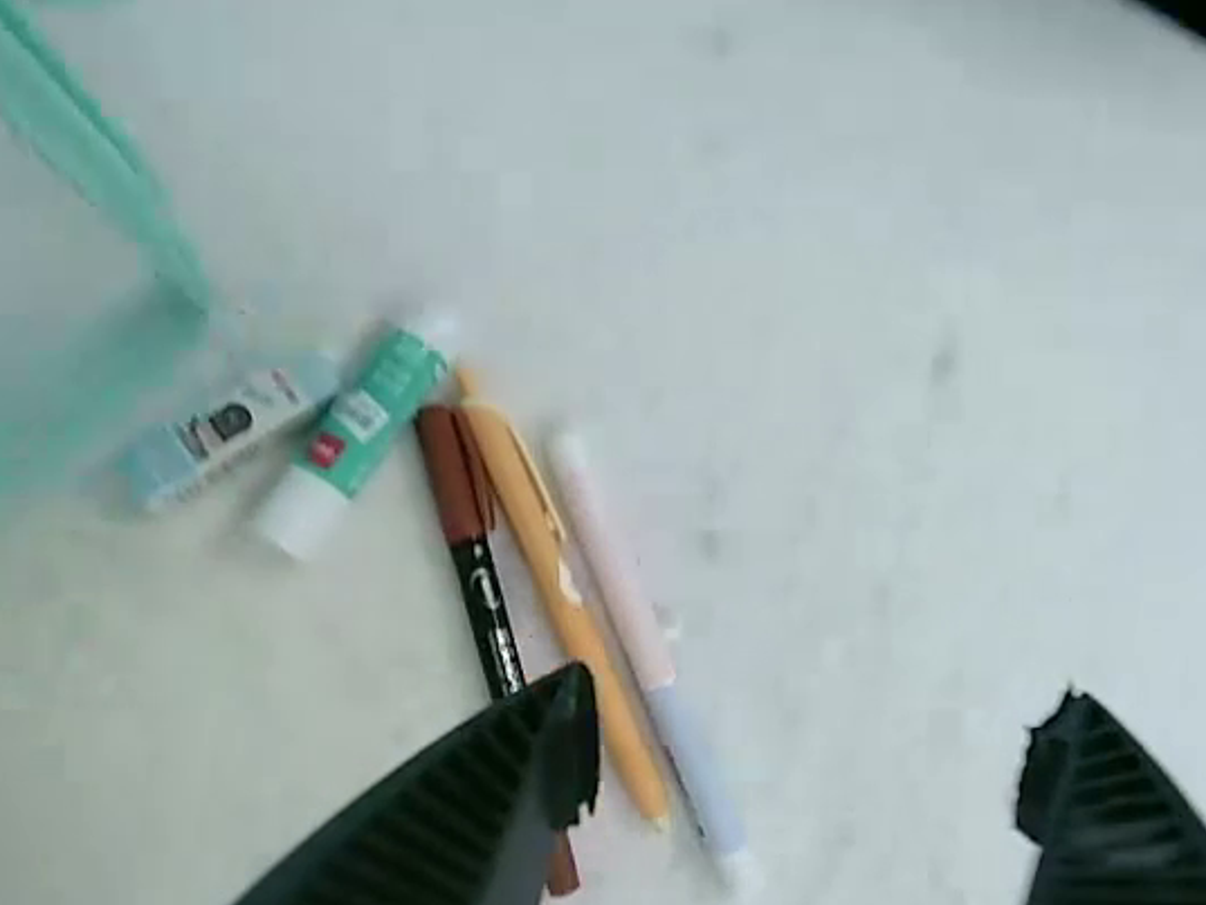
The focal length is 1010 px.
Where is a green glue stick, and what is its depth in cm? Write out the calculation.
Position in the image: (349, 445)
Opposite edges: (277, 547), (436, 319)
Size in pixels = sqrt((436 - 277)^2 + (547 - 319)^2) = 278 px
Actual size ≈ 8.0 cm
Depth = focal length * actual size / size in pixels = 1010 * 8.0 / 278 = 29.1 cm
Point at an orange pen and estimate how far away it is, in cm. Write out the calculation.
Position in the image: (517, 483)
Opposite edges: (468, 369), (666, 824)
Size in pixels = sqrt((666 - 468)^2 + (824 - 369)^2) = 496 px
Actual size ≈ 14.3 cm
Depth = focal length * actual size / size in pixels = 1010 * 14.3 / 496 = 29.1 cm
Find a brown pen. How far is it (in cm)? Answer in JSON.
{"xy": [452, 461], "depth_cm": 28.4}
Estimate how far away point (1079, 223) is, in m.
0.342
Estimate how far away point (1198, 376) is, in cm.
33.7
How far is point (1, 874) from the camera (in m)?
0.256
